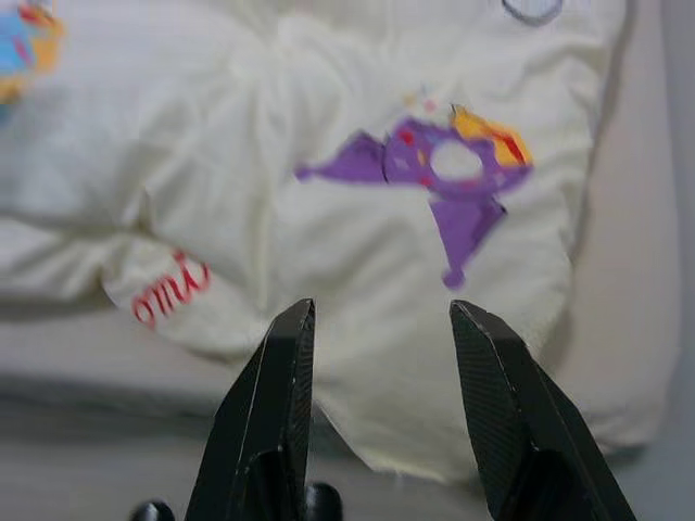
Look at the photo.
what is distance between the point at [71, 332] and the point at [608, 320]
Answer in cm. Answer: ~39.9 centimetres
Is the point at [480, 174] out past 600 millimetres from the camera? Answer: no
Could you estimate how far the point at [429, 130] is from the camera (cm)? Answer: The point at [429, 130] sits about 27.8 centimetres away.
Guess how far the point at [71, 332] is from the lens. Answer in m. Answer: Looks like 0.328 metres.
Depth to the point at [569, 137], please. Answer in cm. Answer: I'd estimate 28.3 centimetres.
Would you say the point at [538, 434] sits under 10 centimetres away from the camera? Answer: yes
